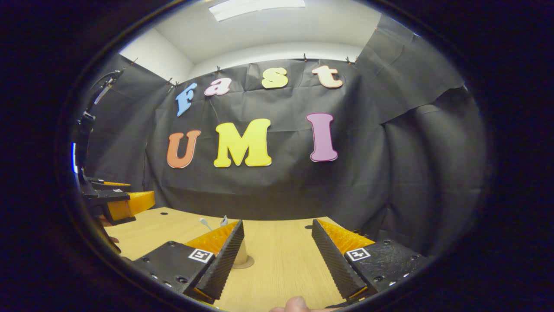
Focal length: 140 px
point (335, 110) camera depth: 73 centimetres
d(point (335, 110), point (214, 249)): 86 centimetres
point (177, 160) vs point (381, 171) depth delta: 16 centimetres
